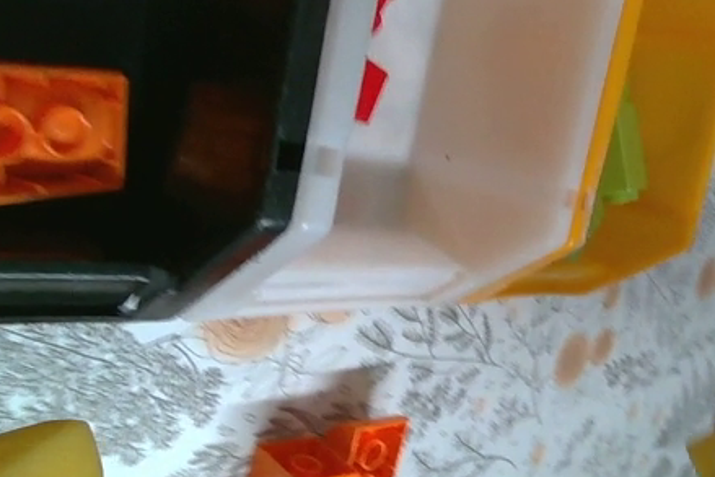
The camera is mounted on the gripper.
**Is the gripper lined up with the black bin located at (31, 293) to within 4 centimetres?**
no

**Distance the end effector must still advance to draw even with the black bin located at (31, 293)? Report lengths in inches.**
About 2.1 inches along the axis.

